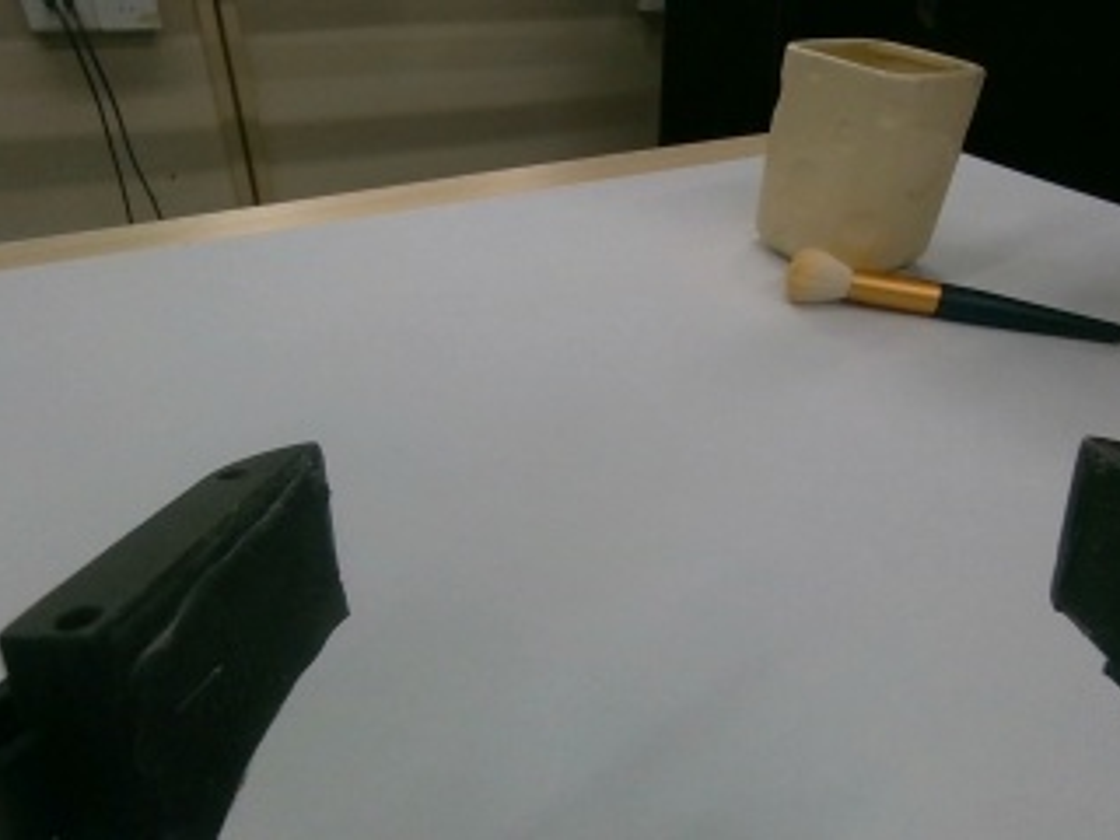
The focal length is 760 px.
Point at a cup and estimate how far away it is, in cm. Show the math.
Location: (873, 110)
Edges: (772, 135), (950, 171)
Size in the image = √((950 - 772)² + (171 - 135)²) = 182 px
Actual size ≈ 9.4 cm
Depth = focal length × actual size / size in the image = 760 × 9.4 / 182 = 39.3 cm
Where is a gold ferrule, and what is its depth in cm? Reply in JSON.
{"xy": [890, 292], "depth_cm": 38.6}
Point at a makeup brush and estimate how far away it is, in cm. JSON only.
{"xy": [824, 281], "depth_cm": 38.3}
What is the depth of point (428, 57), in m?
1.475
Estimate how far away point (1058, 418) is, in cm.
32.2
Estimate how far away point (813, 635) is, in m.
0.219
